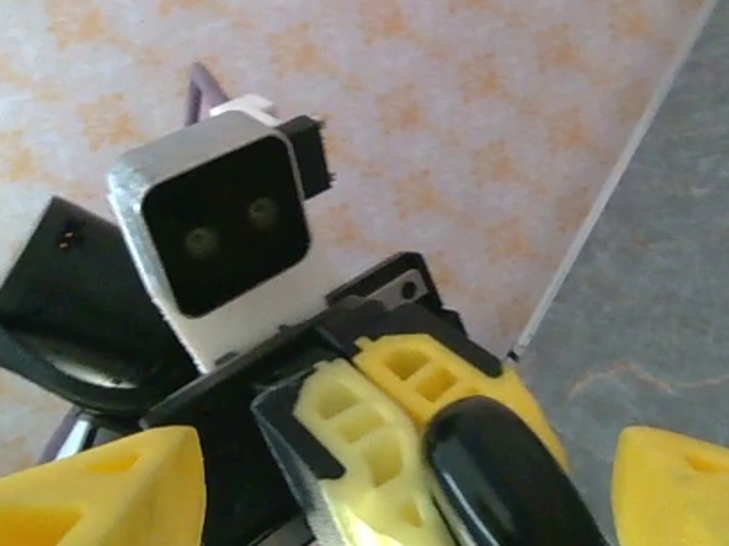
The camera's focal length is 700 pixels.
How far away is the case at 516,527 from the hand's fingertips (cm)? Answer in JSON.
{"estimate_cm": 3.5}

